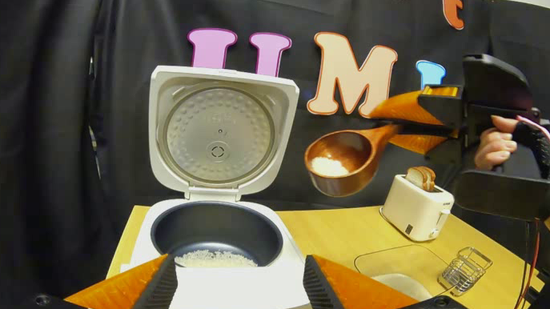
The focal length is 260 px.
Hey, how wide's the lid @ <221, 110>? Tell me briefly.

The lid @ <221, 110> is roughly 225 mm across.

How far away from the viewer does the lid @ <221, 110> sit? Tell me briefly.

In this image, the depth of the lid @ <221, 110> is roughly 385 mm.

